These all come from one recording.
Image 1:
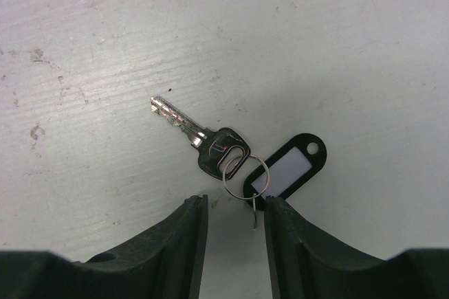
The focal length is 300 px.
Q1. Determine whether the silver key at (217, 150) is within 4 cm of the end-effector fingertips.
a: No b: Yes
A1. b

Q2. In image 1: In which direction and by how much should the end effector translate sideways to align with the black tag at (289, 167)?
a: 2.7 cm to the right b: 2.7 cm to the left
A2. a

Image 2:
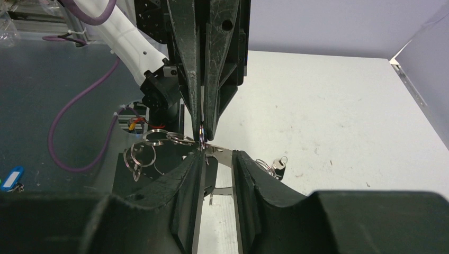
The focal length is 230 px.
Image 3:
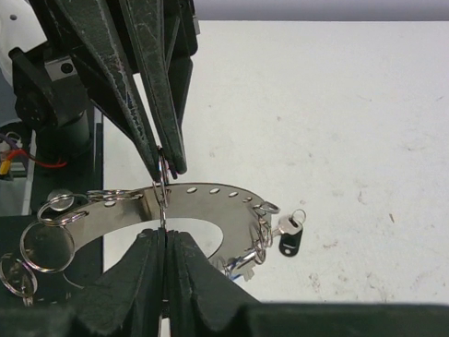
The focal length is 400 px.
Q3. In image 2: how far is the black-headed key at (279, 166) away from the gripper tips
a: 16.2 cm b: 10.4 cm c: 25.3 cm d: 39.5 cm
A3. d

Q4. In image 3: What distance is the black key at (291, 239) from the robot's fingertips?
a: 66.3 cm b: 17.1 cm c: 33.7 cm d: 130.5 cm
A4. c

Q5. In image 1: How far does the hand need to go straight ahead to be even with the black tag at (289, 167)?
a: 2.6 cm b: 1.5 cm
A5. b

